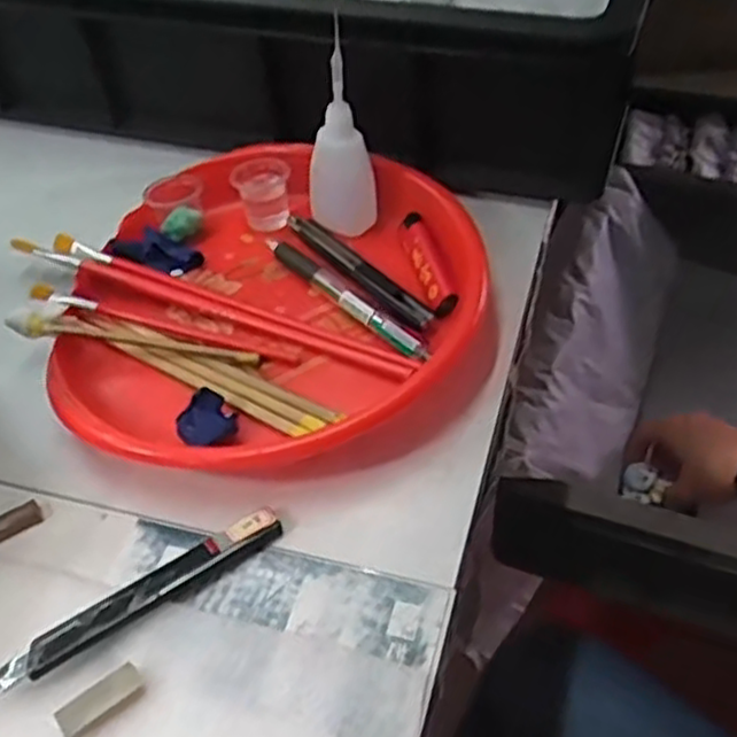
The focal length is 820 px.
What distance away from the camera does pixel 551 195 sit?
0.528m

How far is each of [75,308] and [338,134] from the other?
18.6 centimetres

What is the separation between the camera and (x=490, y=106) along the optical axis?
0.488 metres

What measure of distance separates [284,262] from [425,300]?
0.092 m

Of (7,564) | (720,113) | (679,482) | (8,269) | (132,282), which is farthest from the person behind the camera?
(720,113)

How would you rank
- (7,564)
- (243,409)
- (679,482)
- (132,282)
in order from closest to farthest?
(7,564)
(243,409)
(132,282)
(679,482)

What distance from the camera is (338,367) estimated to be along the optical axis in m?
0.453

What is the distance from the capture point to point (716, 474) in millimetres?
591

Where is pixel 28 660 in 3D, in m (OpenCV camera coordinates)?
(-0.142, 0.122, 0.343)

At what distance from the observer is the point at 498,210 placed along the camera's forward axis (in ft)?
1.751

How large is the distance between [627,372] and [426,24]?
37.0cm

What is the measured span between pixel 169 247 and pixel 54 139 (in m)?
0.180

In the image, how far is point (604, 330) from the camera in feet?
2.329

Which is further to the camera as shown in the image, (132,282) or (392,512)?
(132,282)

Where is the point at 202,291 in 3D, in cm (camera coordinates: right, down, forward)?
(-9.8, -4.6, 48.7)

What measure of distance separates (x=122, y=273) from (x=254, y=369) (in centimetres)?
11.5

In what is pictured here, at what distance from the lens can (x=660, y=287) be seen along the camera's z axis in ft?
2.625

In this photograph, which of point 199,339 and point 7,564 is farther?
point 199,339

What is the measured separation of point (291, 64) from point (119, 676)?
14.25 inches

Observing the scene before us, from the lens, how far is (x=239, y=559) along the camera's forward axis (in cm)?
38.6

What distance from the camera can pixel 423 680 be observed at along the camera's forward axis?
0.340 meters

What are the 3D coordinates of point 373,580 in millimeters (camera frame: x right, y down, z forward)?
(2, 96, 372)
